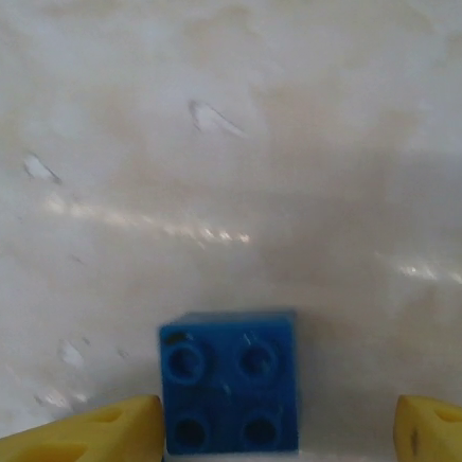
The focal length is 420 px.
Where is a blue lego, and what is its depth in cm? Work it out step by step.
Pixel: (228, 362)
Edges: (163, 384), (296, 380)
Size in the image = sqrt((296 - 163)^2 + (384 - 380)^2) = 133 px
True size ≈ 3.0 cm
Distance = focal length * true size / size in the image = 420 * 3.0 / 133 = 9.5 cm
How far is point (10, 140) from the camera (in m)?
0.12
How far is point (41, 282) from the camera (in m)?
0.12
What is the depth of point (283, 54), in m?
0.11
